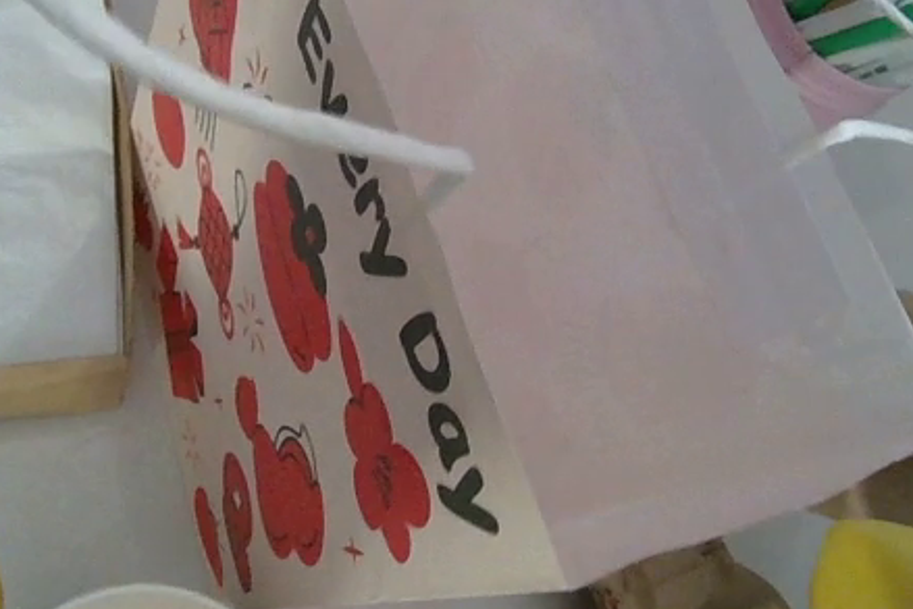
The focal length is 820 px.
Question: From fingertips to the shallow wooden tray near x=36, y=379, what's the distance? Give it in cm.
Answer: 25.5

